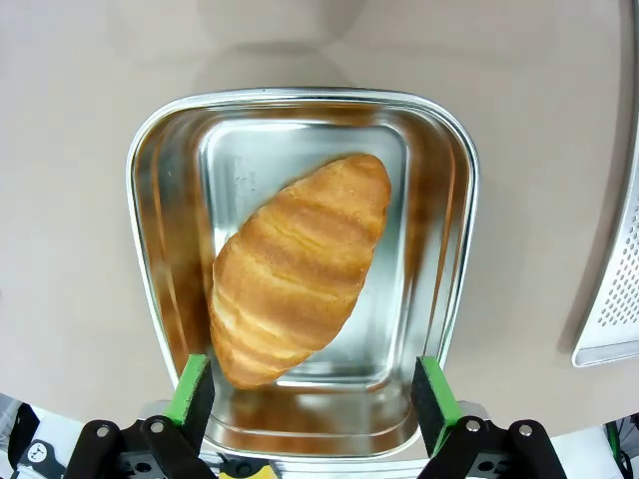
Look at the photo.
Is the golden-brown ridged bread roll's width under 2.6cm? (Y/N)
N

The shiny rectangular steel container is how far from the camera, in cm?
roughly 13.8cm

